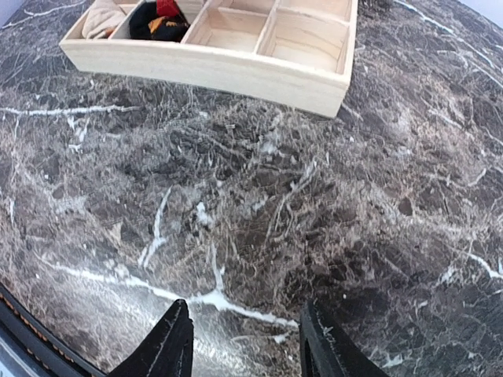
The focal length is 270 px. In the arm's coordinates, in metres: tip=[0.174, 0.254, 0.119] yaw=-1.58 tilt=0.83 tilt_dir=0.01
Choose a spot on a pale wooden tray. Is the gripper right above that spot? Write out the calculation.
Pale wooden tray: at (280, 51)
Spot straight below the gripper: (249, 308)
Gap right in the image ~ 0.037 m
Gap up in the image ~ 0.245 m
Image right, in the arm's axes = (cos(yaw), sin(yaw)) = (cos(-1.58), sin(-1.58)) = (-0.009, -1.000)
Image up, in the arm's axes = (-sin(yaw), cos(yaw)) = (1.000, -0.009)
Move = gap right * image right + gap up * image up = 0.037 * (-0.009, -1.000) + 0.245 * (1.000, -0.009) = (0.245, -0.039) m
Target = tip + move = (0.174, 0.254) + (0.245, -0.039) = (0.419, 0.215) m
Length of the move = sqrt(0.245**2 + (-0.039)**2) = 0.248 m
Lined up (within 0.02 m)? 0.248 >= 0.02, so no
